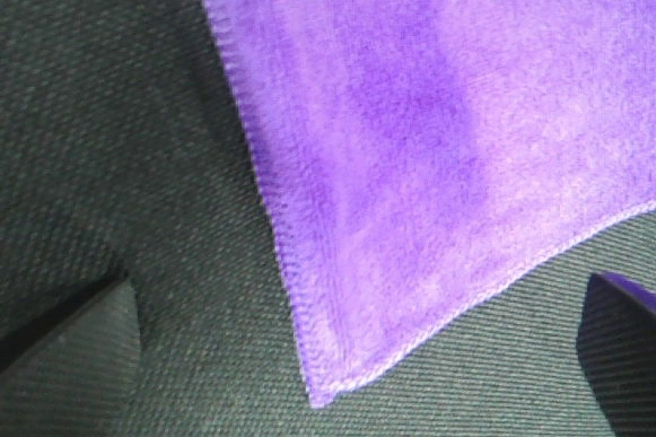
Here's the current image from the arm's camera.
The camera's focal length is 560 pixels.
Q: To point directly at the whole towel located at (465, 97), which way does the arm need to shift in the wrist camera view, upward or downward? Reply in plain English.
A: Shift up, then it points at the whole towel.
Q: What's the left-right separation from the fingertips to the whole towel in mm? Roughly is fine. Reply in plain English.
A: Probably 28 mm to the right.
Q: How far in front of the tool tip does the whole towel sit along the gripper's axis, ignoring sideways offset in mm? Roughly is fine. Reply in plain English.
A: Roughly 38 mm ahead of the tips.
